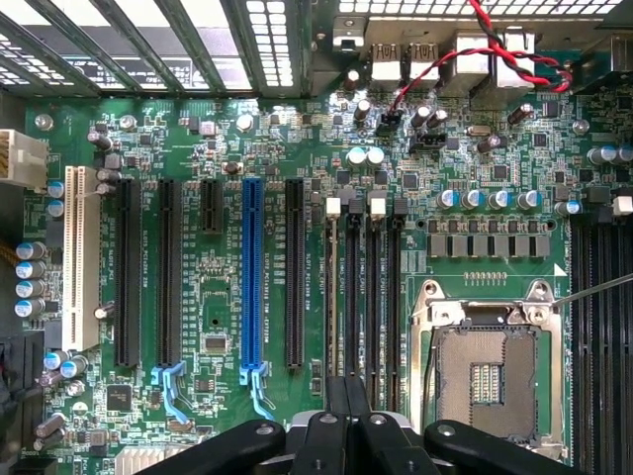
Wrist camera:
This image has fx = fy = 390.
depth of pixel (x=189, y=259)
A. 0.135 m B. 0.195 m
B. 0.195 m
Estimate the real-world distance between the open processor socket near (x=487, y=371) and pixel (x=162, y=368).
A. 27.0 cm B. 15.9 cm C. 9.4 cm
B. 15.9 cm
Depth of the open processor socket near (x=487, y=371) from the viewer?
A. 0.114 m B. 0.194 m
B. 0.194 m
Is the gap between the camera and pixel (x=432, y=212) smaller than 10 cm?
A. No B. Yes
A. No
